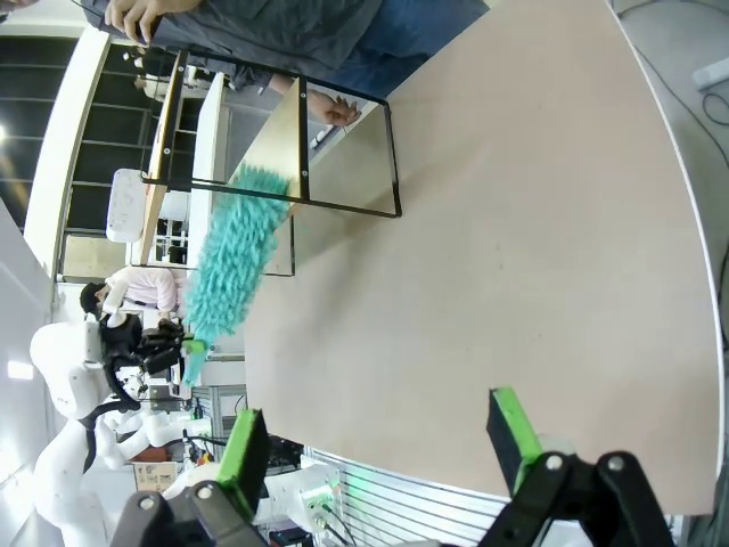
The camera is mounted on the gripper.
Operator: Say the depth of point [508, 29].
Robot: 16.7 in
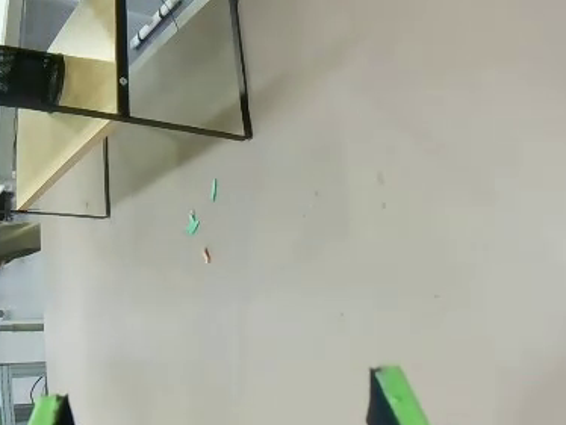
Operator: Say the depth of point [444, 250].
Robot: 16.2 in
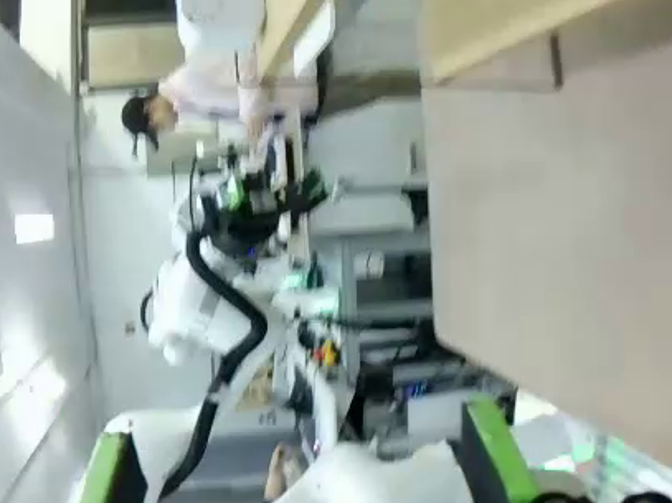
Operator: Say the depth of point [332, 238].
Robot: 103.0 in
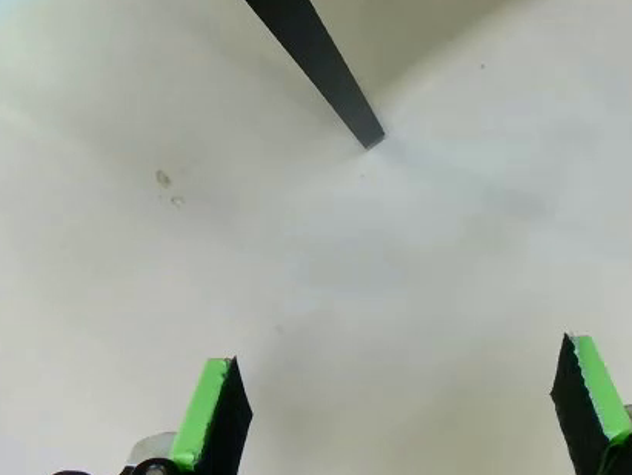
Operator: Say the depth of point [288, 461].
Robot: 9.6 in
